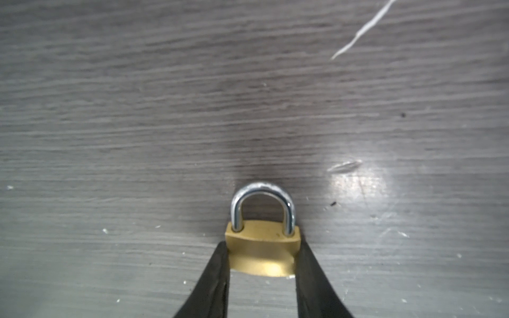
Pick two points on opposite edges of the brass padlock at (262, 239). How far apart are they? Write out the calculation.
Real span ≈ 4.4 cm
Edges: (258, 275), (269, 182)
Span in the image = √((269 - 258)² + (275 - 182)²) = 94 px
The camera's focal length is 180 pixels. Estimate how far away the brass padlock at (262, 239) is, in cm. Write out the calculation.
Depth = focal length × real span / span in the image = 180 × 4.4 / 94 = 8.4 cm
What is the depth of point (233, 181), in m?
0.083
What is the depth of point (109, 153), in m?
0.085
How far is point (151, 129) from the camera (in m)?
0.078
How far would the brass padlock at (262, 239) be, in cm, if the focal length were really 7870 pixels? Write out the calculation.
Depth = focal length × real span / span in the image = 7870 × 4.4 / 94 = 368.4 cm
